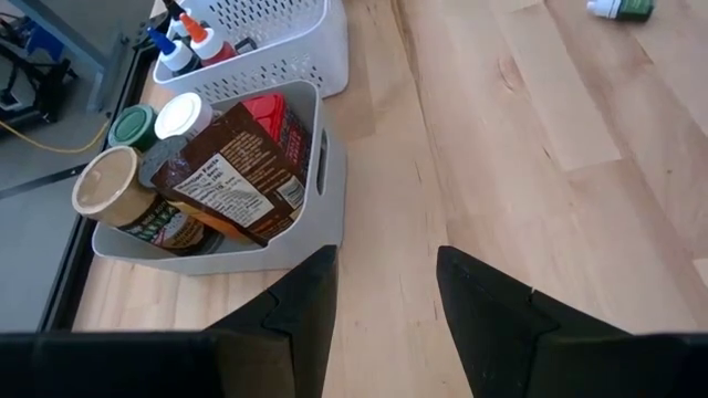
[request] Reading the photo as a north-up map, which of the orange dropper bottle located at 210,45 or the brown packet located at 232,176 would you reach first when walking in from its northern edge?
a) the brown packet
b) the orange dropper bottle
[reply] b) the orange dropper bottle
[request] Using the usual image convention with the origin at the top-left corner, which has a greater row index: the orange dropper bottle located at 210,45 or the brown packet located at 232,176?
a) the brown packet
b) the orange dropper bottle
[reply] a) the brown packet
[request] If the image centre were the origin and the x-axis pointed left, would the orange dropper bottle located at 210,45's x value be negative or positive?
a) positive
b) negative
[reply] a) positive
[request] Turning the photo 90 degrees so its left edge becomes the bottom, would the orange dropper bottle located at 210,45 be above or below the gripper?
a) above
b) below
[reply] b) below
